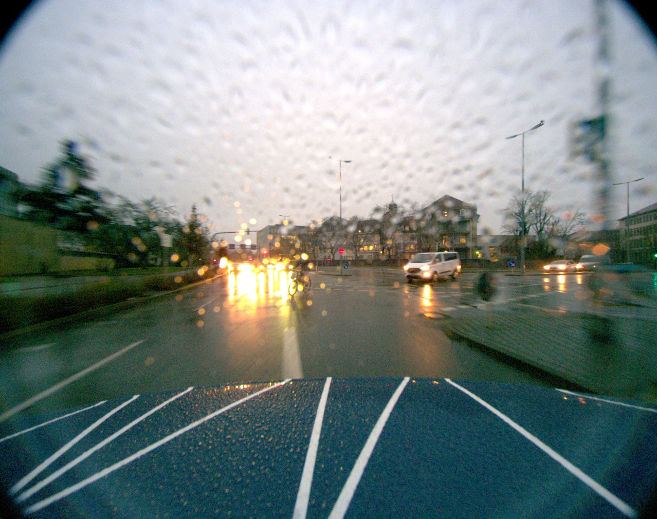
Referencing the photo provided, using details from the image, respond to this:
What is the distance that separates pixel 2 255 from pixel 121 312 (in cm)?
2568

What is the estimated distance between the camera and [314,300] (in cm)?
970

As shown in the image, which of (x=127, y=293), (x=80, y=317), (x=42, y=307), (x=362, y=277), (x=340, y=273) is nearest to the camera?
(x=42, y=307)

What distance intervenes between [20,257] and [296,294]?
107 feet

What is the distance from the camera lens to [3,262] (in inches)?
844

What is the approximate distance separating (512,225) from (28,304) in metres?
102

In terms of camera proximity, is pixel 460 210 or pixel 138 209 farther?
pixel 460 210

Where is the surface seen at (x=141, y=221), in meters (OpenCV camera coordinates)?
(-20.41, -4.42, 24.95)

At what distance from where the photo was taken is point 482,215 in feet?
222

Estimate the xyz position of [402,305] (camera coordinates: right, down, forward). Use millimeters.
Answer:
(2625, 1570, 8293)

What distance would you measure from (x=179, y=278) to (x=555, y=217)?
98826 mm

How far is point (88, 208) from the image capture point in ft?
24.7

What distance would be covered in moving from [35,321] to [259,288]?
31.1 feet

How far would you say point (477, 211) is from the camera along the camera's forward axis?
70318 millimetres

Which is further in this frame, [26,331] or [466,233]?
[466,233]

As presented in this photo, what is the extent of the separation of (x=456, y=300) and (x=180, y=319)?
9.86m

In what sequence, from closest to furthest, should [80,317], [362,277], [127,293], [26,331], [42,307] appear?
[26,331]
[42,307]
[80,317]
[127,293]
[362,277]

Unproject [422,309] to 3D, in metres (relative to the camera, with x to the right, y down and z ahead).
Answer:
(3.11, 1.58, 7.70)

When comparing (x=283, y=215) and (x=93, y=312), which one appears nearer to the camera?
(x=93, y=312)

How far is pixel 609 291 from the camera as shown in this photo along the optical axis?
12.1 feet

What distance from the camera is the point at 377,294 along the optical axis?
11.0 m

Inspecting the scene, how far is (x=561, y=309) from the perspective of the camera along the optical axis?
7356 mm

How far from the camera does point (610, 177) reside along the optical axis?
3.80m
